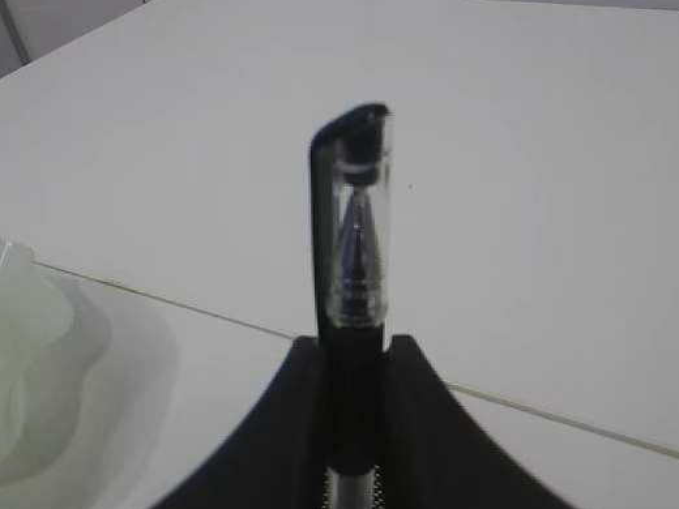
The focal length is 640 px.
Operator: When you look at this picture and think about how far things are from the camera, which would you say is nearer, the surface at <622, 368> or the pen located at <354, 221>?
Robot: the pen located at <354, 221>
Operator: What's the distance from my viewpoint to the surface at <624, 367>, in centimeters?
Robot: about 33.5cm
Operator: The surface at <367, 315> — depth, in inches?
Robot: about 4.4in
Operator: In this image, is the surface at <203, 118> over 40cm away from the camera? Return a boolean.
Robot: true
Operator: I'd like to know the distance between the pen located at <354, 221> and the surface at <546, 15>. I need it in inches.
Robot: about 27.6in
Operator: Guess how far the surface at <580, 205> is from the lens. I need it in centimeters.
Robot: about 44.1cm
